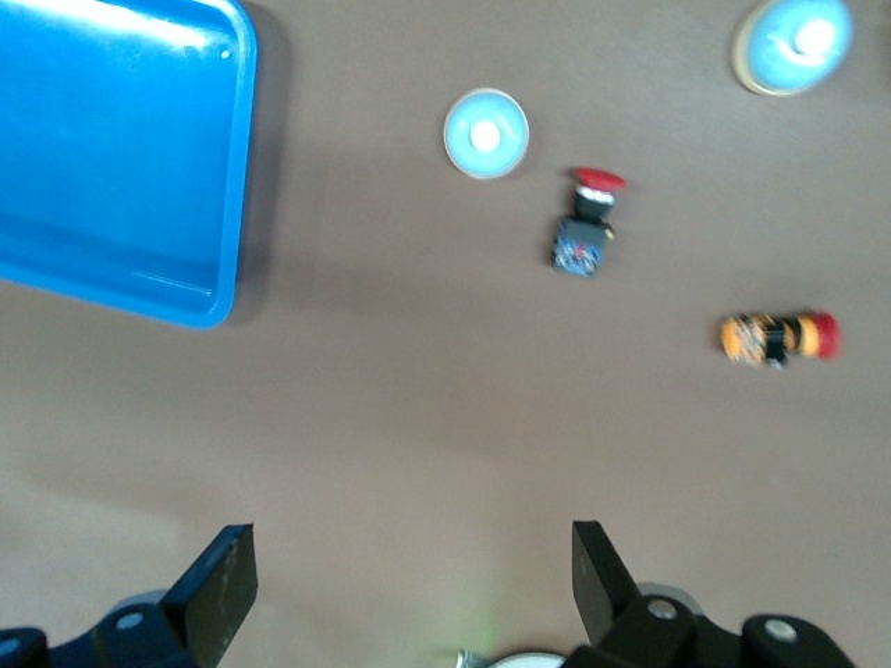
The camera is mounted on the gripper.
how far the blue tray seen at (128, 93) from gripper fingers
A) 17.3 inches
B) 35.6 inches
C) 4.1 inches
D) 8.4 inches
A
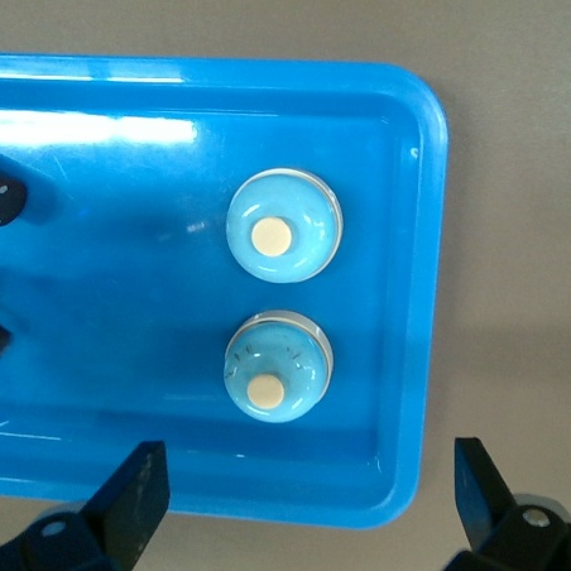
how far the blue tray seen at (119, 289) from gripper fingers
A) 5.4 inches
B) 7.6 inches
B
